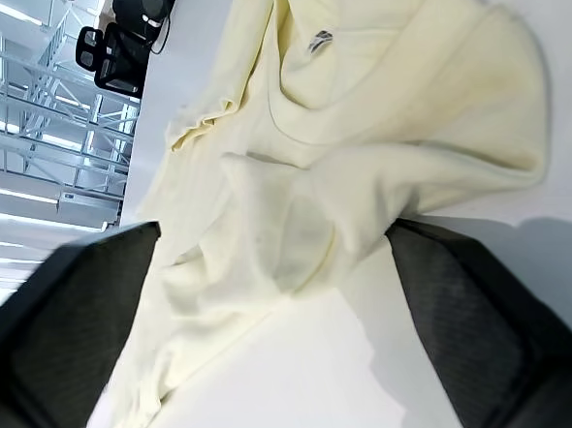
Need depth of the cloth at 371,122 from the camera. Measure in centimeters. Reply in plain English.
The cloth at 371,122 lies at roughly 9.5 centimeters from the camera.

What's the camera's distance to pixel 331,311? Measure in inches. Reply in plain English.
Pixel 331,311 appears at a camera distance of 4.3 inches.

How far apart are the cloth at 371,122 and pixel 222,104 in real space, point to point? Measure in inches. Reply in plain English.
From the cloth at 371,122 to pixel 222,104 it is 6.0 inches.

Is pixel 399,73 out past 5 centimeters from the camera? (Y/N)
Y

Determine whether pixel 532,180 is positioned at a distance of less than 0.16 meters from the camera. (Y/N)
Y

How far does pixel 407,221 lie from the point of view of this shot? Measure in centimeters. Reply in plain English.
Pixel 407,221 lies at roughly 7.9 centimeters from the camera.

